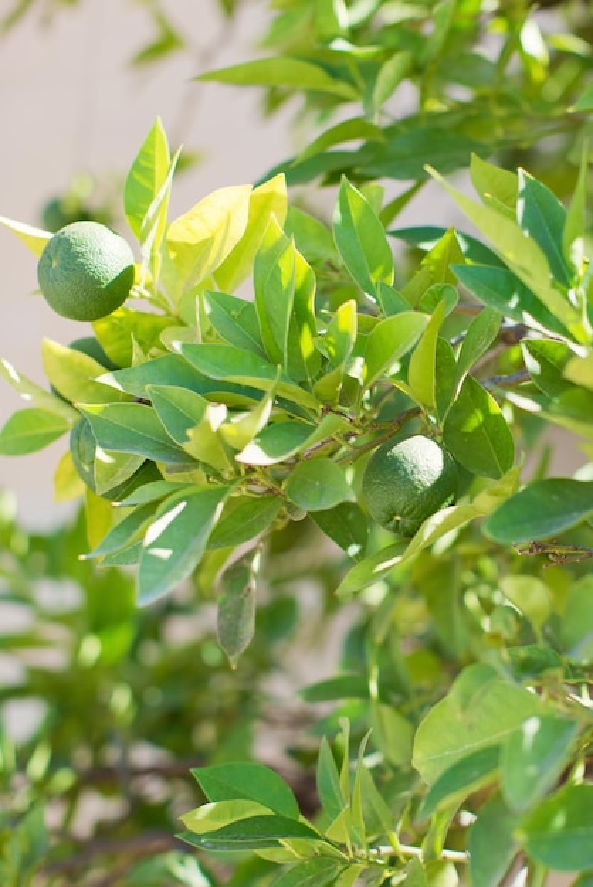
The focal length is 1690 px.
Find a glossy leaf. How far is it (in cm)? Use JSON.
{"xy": [283, 75], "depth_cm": 107.7}
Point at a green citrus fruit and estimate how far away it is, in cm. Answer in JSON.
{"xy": [409, 483], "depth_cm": 78.9}
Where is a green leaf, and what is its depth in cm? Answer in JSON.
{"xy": [521, 258], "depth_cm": 70.4}
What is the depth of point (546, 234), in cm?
74.5
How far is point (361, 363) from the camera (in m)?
0.794
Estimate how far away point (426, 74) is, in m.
1.141
